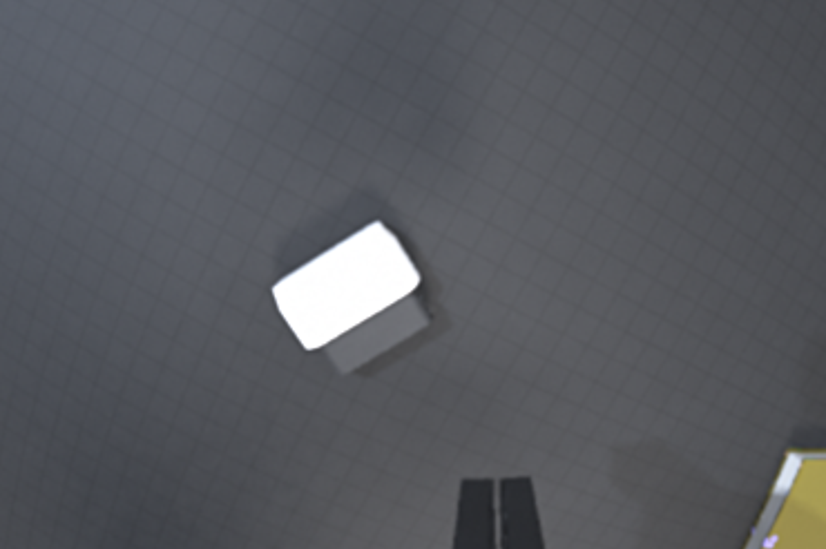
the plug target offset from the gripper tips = left 4 cm, up 2 cm and forward 5 cm
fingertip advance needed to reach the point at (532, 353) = 7 cm
